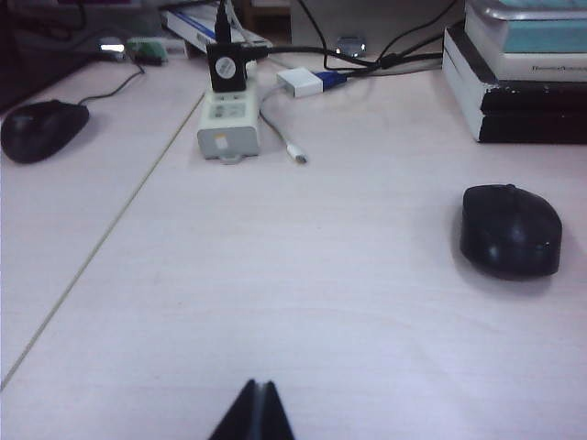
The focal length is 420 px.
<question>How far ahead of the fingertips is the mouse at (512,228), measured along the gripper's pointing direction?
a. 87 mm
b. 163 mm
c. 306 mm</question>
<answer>b</answer>
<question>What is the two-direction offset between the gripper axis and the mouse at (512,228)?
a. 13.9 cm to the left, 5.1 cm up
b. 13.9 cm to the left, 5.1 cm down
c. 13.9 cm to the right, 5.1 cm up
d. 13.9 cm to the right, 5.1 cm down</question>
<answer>d</answer>
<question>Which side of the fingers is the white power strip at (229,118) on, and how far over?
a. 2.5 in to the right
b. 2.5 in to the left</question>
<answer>b</answer>
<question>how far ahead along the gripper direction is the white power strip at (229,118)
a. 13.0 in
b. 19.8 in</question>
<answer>a</answer>
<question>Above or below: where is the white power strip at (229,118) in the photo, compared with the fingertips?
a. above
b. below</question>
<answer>a</answer>
